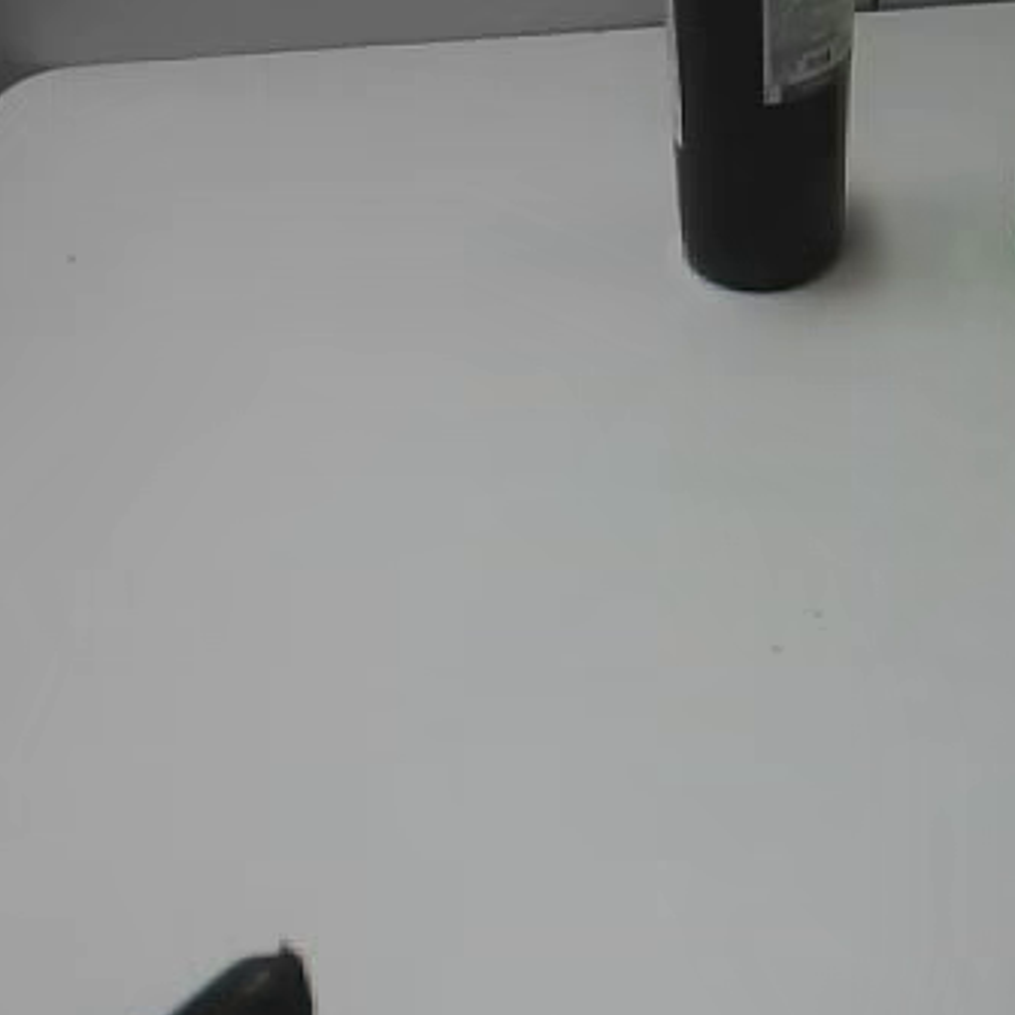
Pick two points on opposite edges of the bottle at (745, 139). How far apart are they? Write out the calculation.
Real span ≈ 5.6 cm
Edges: (677, 139), (843, 139)
Span in the image = 843 − 677 = 166 px
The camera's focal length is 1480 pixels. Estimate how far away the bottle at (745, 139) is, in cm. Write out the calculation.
Depth = focal length × real span ÷ span in the image = 1480 × 5.6 ÷ 166 = 49.9 cm
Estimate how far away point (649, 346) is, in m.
0.526
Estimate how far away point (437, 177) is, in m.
0.604
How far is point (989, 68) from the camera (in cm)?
62.5
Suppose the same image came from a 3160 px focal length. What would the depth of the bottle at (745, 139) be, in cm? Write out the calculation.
Depth = focal length × real span ÷ span in the image = 3160 × 5.6 ÷ 166 = 106.6 cm
